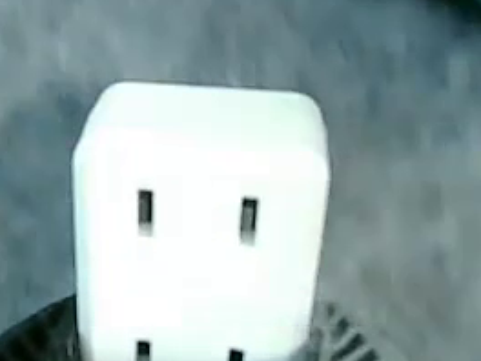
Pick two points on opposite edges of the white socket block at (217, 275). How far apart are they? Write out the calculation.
True size ≈ 3.3 cm
Edge pixels: (77, 266), (315, 282)
Size in pixels = √((315 − 77)² + (282 − 266)²) = 239 px
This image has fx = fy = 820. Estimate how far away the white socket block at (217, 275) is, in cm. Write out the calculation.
Depth = focal length × true size / size in pixels = 820 × 3.3 / 239 = 11.3 cm
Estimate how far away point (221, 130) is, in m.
0.106
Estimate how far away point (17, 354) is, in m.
0.117
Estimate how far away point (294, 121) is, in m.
0.109
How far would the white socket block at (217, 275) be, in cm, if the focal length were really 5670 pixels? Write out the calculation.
Depth = focal length × true size / size in pixels = 5670 × 3.3 / 239 = 78.3 cm
